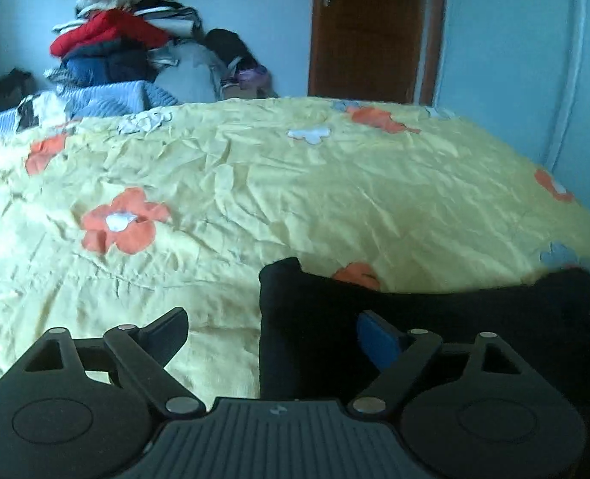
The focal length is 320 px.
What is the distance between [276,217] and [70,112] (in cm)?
76.2

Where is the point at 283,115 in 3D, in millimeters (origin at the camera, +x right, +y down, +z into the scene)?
(-17, -200, 487)

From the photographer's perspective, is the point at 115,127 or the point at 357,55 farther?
the point at 357,55

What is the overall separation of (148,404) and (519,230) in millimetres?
353

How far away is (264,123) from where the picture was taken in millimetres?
460

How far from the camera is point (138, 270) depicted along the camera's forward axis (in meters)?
0.221

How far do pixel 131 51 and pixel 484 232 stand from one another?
1774 millimetres

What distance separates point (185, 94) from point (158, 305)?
166.6cm

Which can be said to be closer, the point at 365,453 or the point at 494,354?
the point at 365,453

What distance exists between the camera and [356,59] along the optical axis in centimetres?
205.4

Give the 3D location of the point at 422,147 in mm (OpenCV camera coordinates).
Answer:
(181, -128, 410)

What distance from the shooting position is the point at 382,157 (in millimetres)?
378

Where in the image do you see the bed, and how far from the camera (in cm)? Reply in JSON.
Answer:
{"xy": [281, 191], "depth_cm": 30.9}

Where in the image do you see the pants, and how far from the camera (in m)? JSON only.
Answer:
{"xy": [431, 319], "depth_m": 0.177}

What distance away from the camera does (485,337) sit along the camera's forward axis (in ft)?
0.291

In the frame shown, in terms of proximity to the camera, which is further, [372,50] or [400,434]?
[372,50]

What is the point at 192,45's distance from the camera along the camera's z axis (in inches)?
63.95

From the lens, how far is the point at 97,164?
0.354 meters

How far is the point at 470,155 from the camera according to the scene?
40.6 cm
